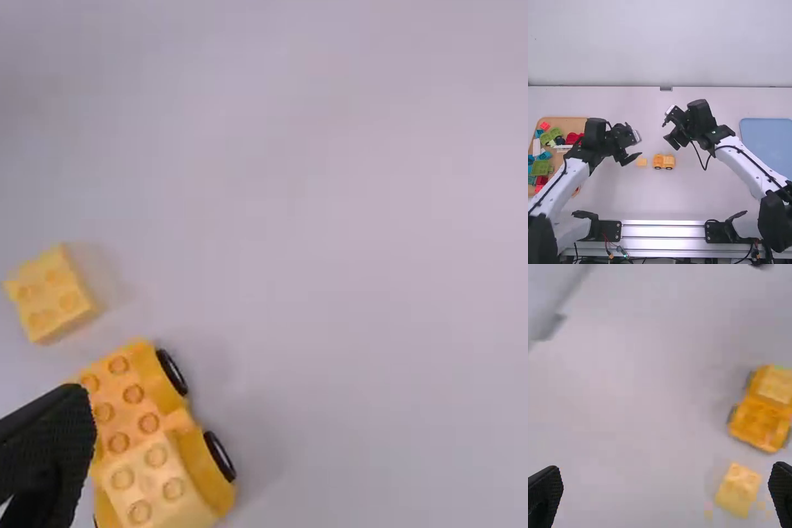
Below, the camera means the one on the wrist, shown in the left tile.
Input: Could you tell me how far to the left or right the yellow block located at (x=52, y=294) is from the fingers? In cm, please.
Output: left 14.5 cm
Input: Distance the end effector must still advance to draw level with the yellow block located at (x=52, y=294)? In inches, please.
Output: 5.7 in
